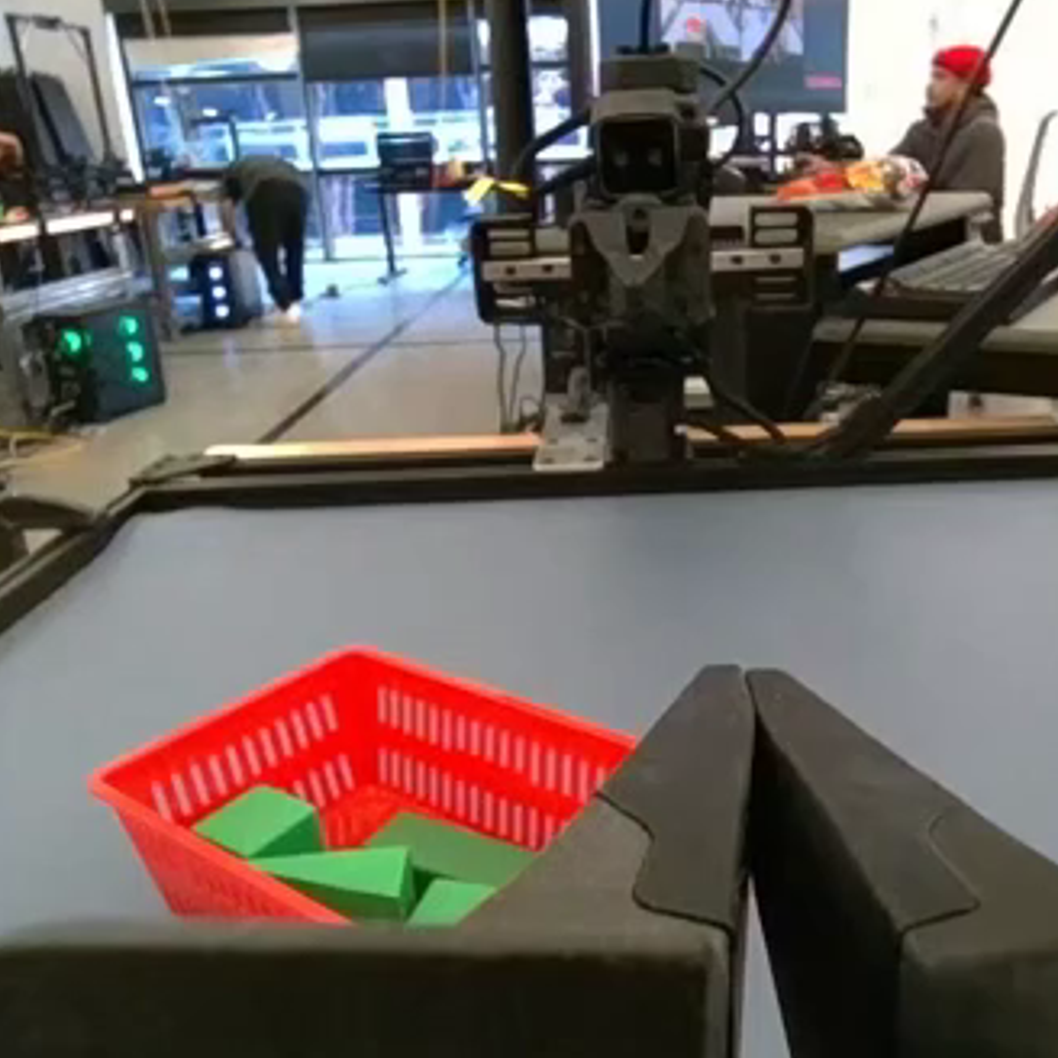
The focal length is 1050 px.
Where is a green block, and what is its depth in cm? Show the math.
Location: (266, 824)
Endpoints: (201, 822), (317, 822)
Apparent size = 317 - 201 = 116 px
True size ≈ 3.7 cm
Distance from the camera = focal length · true size / apparent size = 1050 · 3.7 / 116 = 33.5 cm
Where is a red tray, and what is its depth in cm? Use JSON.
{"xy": [372, 733], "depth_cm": 40.3}
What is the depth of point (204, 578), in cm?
62.5
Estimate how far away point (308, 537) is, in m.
0.68
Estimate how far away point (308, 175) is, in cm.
467.5
